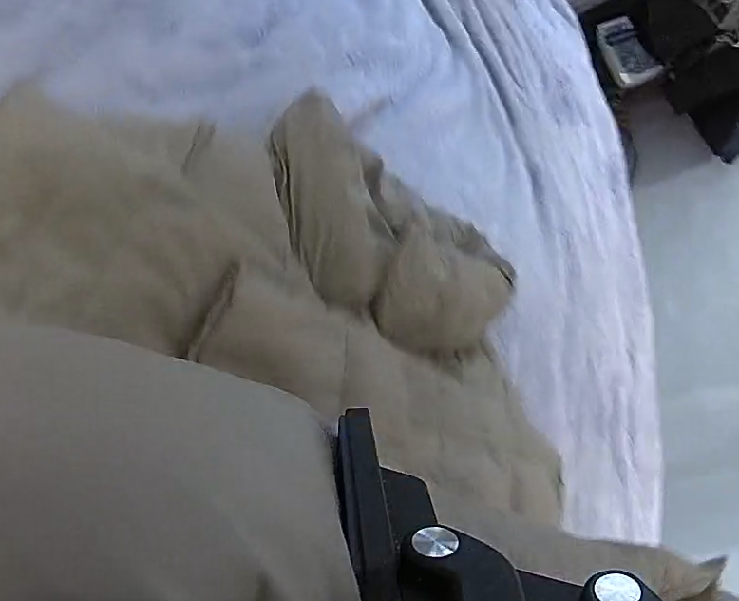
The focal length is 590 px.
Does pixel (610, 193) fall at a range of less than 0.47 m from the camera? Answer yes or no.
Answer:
no
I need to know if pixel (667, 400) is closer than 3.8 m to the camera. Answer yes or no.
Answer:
yes
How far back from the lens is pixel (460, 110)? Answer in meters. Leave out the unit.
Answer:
0.688
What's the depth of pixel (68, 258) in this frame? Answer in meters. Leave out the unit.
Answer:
0.264
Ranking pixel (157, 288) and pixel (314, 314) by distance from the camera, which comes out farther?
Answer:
pixel (314, 314)
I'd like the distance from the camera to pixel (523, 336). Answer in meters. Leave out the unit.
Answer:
0.641
